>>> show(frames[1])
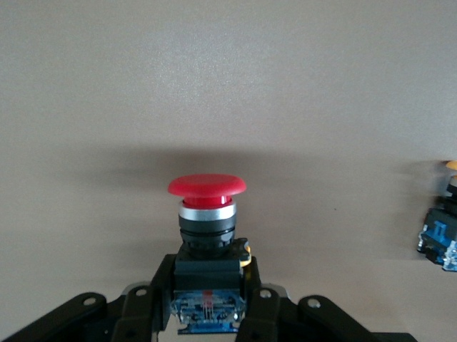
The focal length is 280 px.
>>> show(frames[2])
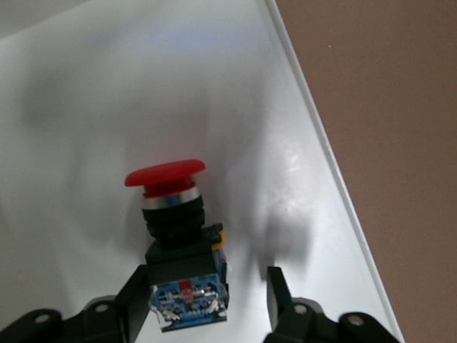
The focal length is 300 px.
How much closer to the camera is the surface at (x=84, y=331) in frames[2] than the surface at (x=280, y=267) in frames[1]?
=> 12.0 centimeters
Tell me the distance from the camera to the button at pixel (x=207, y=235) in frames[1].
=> approximately 13.5 centimeters
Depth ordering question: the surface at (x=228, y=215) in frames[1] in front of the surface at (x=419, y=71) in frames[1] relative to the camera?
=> yes
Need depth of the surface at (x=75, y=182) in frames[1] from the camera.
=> approximately 19.9 centimeters
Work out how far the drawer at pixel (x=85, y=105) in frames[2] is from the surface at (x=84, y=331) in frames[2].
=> approximately 12.2 centimeters
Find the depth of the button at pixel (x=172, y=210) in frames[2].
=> approximately 14.5 centimeters
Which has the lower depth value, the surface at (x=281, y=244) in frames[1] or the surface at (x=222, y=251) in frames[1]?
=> the surface at (x=222, y=251) in frames[1]
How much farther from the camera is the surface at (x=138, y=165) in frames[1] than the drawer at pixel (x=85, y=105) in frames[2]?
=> 2.8 centimeters
